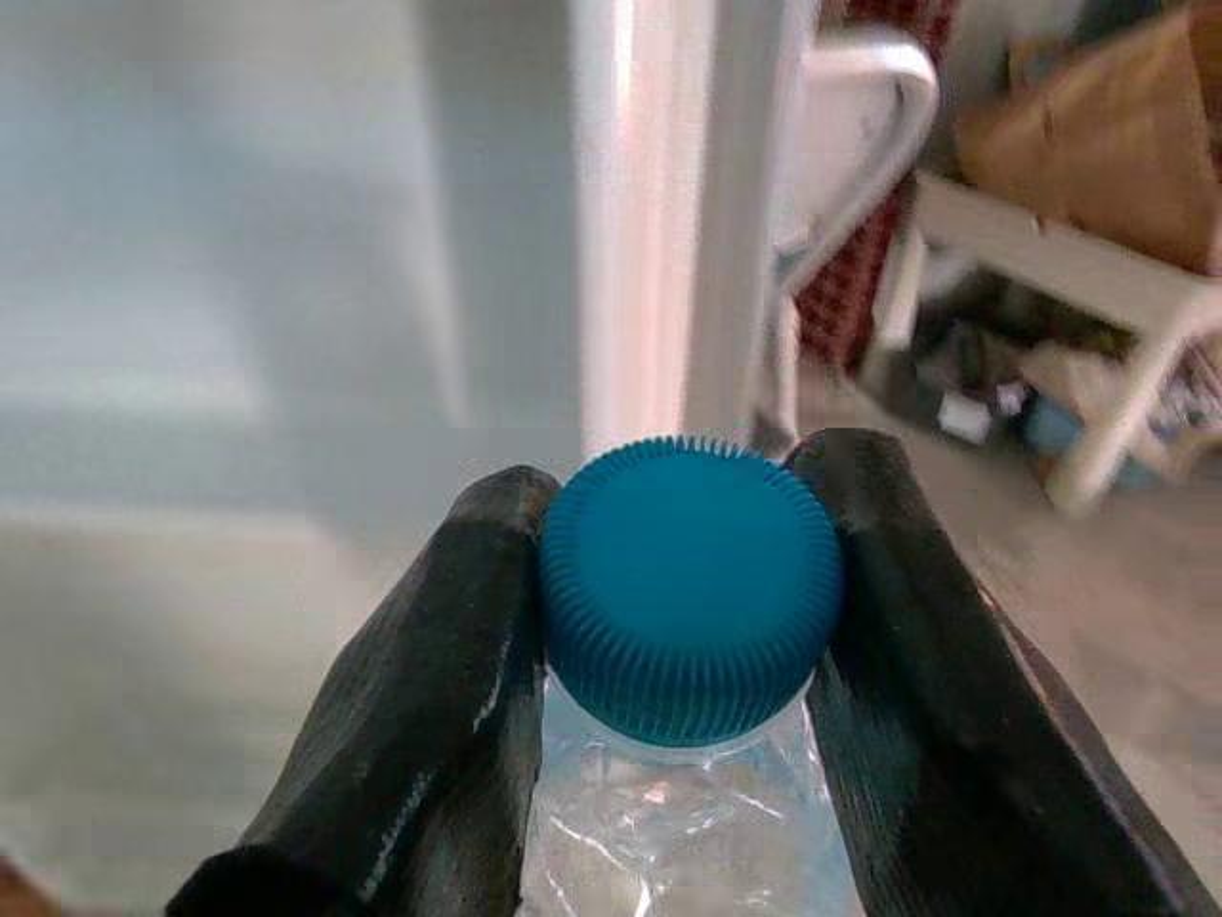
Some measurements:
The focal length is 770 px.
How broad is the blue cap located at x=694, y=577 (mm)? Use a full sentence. Side to side, the width of the blue cap located at x=694, y=577 is about 29 mm.
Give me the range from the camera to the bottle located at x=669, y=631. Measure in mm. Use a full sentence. Along the camera's viewing axis, the bottle located at x=669, y=631 is 71 mm out.
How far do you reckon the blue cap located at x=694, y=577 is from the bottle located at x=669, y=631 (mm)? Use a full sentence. The straight-line distance between the blue cap located at x=694, y=577 and the bottle located at x=669, y=631 is 6 mm.
